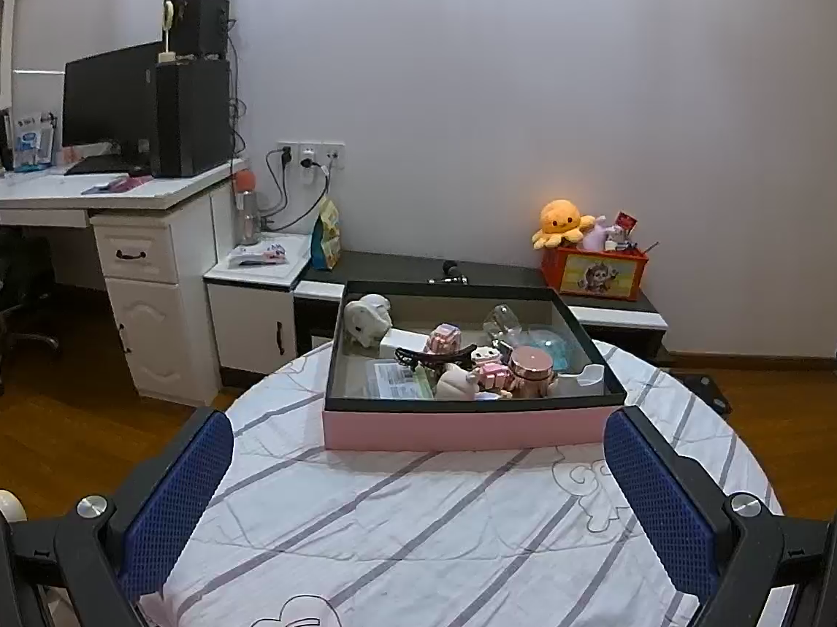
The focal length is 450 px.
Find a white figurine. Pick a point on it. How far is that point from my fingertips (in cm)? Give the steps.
Where the fingertips would meet: at (413, 397), depth ≈ 13.1 cm
White figurine: at (366, 318), depth ≈ 51.2 cm
Forward = object depth − fingertip depth = 51.2 − 13.1 = 38.1 cm
Right of the fingertips ≈ -5.5 cm
Down from the fingertips ≈ 0.9 cm
Straight-line distance = √(forward² + right² + down²) = √(38.1² + (-5.5)² + 0.9²) = 38.5 cm
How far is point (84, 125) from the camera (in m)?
1.327
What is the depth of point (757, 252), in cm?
150.1
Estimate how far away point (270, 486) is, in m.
0.326
